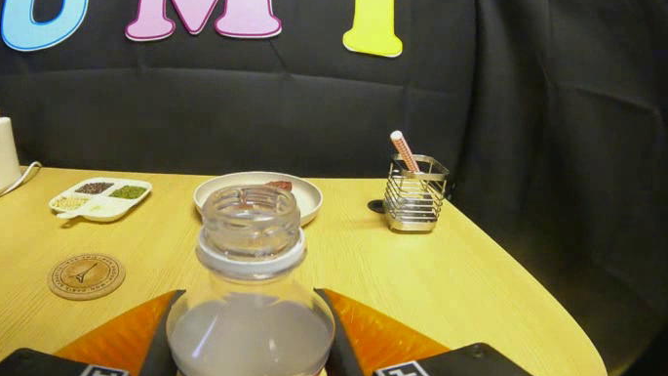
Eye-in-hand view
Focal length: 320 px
Where along the depth axis is point 57,129, counting from the camera? 52.1 cm
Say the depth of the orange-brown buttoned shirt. I don't see the orange-brown buttoned shirt anywhere in the frame.
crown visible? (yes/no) no
Locate a divided snack tray with one point. 100,198
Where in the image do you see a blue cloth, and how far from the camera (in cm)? The camera can't see the blue cloth from here.
Between point 446,45 and the wooden table near 461,288, which is at greater depth? point 446,45
Is there a round cork coaster in view? (yes/no) yes
